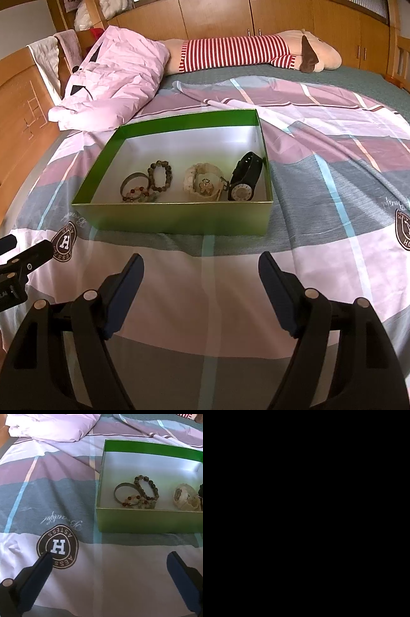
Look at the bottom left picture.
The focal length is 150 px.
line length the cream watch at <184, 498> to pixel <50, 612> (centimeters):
31.4
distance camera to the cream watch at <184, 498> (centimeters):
25.5
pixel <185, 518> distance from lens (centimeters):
20.8
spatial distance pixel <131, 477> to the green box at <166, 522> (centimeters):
15.9
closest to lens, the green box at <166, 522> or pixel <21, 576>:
pixel <21, 576>
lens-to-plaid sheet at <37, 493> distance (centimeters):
32.3
